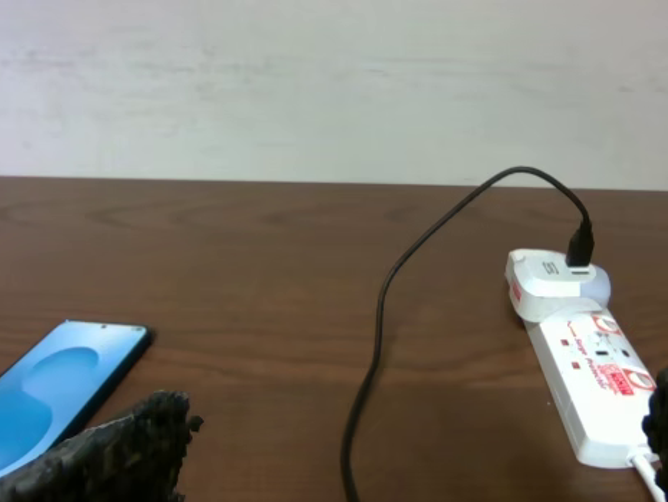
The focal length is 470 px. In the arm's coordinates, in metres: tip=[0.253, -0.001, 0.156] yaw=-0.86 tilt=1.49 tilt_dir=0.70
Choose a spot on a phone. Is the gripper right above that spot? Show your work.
Phone: pixel (30, 410)
Spot straight below the gripper: below the picture
Gap right in the picture ≈ -0.228 m
Gap up in the picture ≈ 0.138 m
Picture right, in the arm's axes = (cos(yaw), sin(yaw)) = (cos(-0.86), sin(-0.86)) = (0.652, -0.758)
Picture up, in the arm's axes = (-sin(yaw), cos(yaw)) = (0.758, 0.652)
Move = gap right * picture right + gap up * picture up = -0.228 * (0.652, -0.758) + 0.138 * (0.758, 0.652) = (-0.044, 0.263) m
Goal = tip + move = (0.253, -0.001) + (-0.044, 0.263) = (0.209, 0.262) m
Length of the move = sqrt((-0.044)^2 + 0.263^2) = 0.267 m
Lined up (within 0.02 m)? 0.267 >= 0.02, so no
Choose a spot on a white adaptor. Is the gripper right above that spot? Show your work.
White adaptor: pixel (599, 380)
Spot straight below the gripper: below the picture
Gap right in the picture ≈ 0.130 m
Gap up in the picture ≈ 0.154 m
Picture right, in the arm's axes = (cos(yaw), sin(yaw)) = (cos(-0.86), sin(-0.86)) = (0.652, -0.758)
Picture up, in the arm's axes = (-sin(yaw), cos(yaw)) = (0.758, 0.652)
Move = gap right * picture right + gap up * picture up = 0.130 * (0.652, -0.758) + 0.154 * (0.758, 0.652) = (0.201, 0.002) m
Goal = tip + move = (0.253, -0.001) + (0.201, 0.002) = (0.454, 0.001) m
Length of the move = sqrt(0.201^2 + 0.002^2) = 0.201 m
Lined up (within 0.02 m)? 0.201 >= 0.02, so no
